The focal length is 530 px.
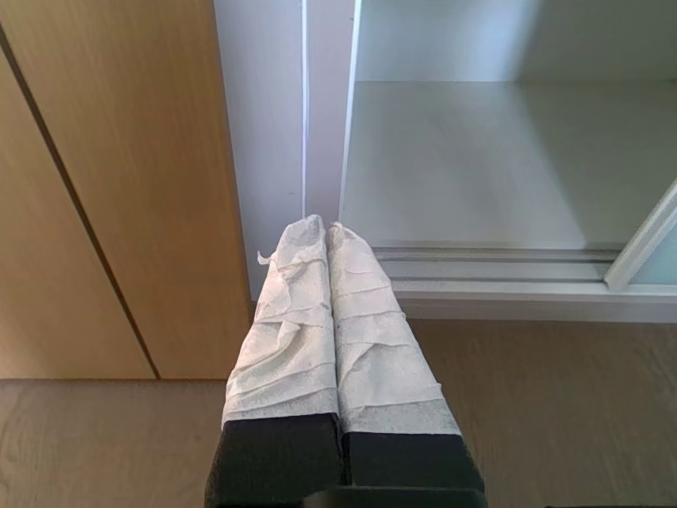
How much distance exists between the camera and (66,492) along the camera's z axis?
2.451ft

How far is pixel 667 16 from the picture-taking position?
1237 mm

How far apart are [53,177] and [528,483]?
769 millimetres

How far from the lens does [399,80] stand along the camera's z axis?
1302 mm

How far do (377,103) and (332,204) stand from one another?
58.4cm

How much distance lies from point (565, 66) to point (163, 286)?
3.642 ft

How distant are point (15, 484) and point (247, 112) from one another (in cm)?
66.0

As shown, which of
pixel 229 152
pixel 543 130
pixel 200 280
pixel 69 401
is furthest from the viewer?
pixel 543 130

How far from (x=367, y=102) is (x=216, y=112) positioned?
0.840m

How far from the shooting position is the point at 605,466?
33.36 inches

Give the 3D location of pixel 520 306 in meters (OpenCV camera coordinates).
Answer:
(0.312, 0.091, 0.970)

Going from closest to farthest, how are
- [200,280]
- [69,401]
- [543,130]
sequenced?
1. [200,280]
2. [69,401]
3. [543,130]

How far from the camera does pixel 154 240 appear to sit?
1.883 feet

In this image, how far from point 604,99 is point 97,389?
1251 millimetres

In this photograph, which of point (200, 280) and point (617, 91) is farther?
point (617, 91)

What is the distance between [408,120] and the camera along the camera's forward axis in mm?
1210

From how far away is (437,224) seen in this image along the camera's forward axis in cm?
102.7

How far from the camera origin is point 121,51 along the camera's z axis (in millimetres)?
398

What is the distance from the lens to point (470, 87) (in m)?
1.304

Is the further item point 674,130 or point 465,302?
point 674,130

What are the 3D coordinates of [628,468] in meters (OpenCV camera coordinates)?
(0.430, 0.322, 0.849)

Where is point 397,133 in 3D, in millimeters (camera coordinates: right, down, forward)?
(125, -261, 1180)

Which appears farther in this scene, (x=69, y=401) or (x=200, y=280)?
(x=69, y=401)
